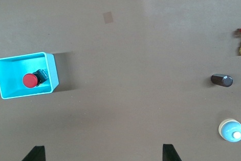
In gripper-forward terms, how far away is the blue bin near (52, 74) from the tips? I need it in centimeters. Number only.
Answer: 38
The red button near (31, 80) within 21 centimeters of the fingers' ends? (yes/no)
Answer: No.
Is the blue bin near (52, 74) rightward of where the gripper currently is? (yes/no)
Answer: No.
